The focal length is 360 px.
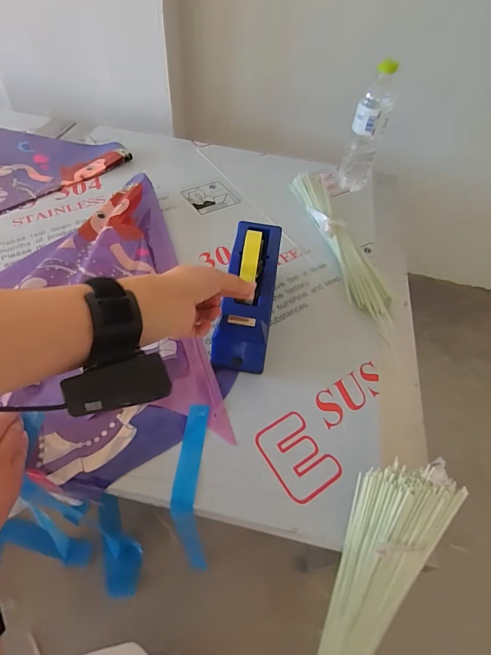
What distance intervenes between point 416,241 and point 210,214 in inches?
35.83

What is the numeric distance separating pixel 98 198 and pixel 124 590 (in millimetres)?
748

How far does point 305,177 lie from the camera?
74.8cm

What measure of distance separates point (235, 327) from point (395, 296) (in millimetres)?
299

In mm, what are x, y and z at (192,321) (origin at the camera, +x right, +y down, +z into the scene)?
(-49, -5, 329)

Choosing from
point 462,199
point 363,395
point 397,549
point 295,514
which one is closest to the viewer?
point 397,549

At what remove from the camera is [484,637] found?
81.1 cm

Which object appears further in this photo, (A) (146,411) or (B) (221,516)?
(A) (146,411)

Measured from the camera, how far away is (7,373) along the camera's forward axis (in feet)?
0.741

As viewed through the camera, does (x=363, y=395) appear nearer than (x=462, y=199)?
Yes

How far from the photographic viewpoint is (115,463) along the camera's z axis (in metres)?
0.400

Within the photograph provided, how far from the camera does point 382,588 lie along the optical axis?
35.3 cm

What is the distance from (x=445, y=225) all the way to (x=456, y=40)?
0.547 m

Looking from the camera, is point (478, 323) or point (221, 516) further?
point (478, 323)

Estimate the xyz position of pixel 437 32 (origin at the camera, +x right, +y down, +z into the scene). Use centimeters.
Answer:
(44.0, -67.8, 82.5)

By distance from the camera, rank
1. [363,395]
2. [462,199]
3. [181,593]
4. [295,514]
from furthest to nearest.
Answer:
1. [462,199]
2. [181,593]
3. [363,395]
4. [295,514]

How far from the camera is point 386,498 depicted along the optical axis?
322 millimetres

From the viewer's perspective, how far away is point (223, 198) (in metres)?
0.730

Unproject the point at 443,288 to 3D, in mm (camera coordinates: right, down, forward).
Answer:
(718, -141, 1302)

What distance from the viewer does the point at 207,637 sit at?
26.87 inches

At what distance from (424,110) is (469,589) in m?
1.251

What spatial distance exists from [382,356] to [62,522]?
71.8 cm

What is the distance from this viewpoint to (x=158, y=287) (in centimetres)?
29.2
